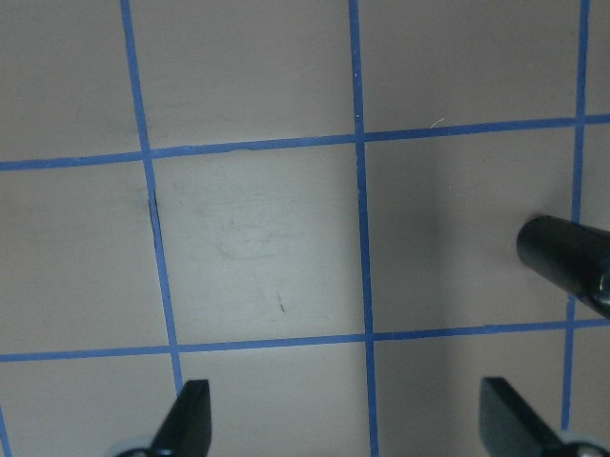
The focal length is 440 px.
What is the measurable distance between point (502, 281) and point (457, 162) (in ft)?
0.500

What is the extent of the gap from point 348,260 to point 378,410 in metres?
0.200

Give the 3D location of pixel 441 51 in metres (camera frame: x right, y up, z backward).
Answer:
(0.143, 0.190, -0.471)

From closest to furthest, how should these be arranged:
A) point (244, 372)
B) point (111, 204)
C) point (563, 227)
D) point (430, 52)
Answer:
1. point (563, 227)
2. point (430, 52)
3. point (111, 204)
4. point (244, 372)

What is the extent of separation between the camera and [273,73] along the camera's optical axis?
478 mm

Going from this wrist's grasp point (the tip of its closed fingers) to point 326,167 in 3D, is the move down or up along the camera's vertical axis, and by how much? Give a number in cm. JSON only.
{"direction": "up", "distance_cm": 12.9}

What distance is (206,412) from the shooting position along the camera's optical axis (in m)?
0.142

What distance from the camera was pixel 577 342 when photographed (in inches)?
20.99

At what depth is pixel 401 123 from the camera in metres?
0.486

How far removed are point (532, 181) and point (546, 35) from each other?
0.506 feet

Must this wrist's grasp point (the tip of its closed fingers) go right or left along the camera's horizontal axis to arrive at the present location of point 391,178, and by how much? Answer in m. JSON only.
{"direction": "right", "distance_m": 0.082}

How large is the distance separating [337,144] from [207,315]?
0.840ft

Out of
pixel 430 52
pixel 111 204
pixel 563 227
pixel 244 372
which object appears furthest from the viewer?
pixel 244 372

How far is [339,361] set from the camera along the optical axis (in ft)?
1.784

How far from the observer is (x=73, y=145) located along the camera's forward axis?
19.57 inches

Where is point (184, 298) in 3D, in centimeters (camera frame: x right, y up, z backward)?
(-14.8, -8.2, -53.1)

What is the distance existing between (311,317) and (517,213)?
0.877 feet

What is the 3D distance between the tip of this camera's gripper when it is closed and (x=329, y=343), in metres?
0.388

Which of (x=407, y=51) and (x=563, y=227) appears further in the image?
(x=407, y=51)

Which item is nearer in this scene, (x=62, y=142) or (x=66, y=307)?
(x=62, y=142)

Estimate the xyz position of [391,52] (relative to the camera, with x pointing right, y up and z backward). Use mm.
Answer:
(89, 190, -472)

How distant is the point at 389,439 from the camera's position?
1.849ft

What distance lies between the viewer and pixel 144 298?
53.2 cm

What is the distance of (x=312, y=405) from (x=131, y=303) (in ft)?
0.842

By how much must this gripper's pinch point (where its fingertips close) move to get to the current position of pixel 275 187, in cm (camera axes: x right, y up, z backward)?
(-4.8, 10.7, -34.3)

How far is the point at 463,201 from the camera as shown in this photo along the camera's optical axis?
0.503 metres

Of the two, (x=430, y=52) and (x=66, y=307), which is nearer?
(x=430, y=52)
